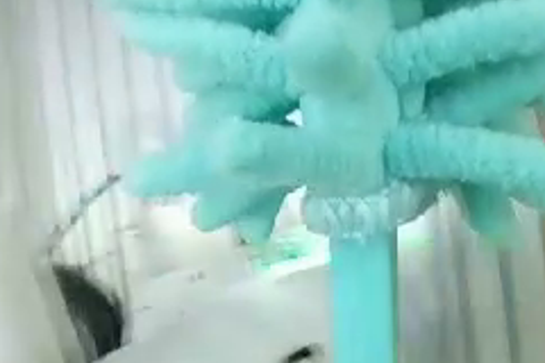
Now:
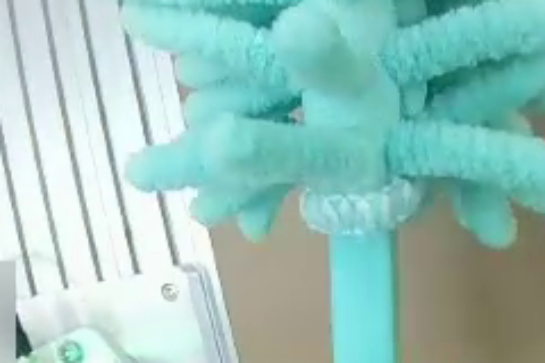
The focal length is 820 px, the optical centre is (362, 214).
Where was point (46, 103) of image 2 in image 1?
hidden
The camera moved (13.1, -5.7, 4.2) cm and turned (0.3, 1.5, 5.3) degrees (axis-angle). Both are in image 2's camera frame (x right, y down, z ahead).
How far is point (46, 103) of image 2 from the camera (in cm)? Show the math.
Same point in image 1: hidden, so can't triangulate
Estimated depth ≈ 51.9 cm
